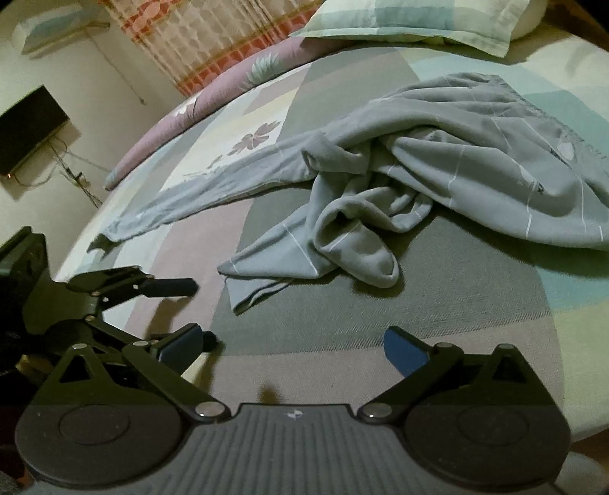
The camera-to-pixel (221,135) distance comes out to 62.7 centimeters.
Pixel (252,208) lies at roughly 31.2 centimeters from the camera.
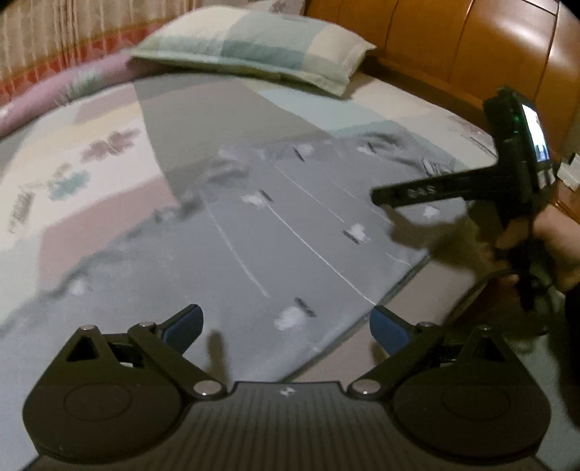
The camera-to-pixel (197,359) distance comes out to 15.2 centimeters.
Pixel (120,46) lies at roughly 145.5 centimeters from the camera.
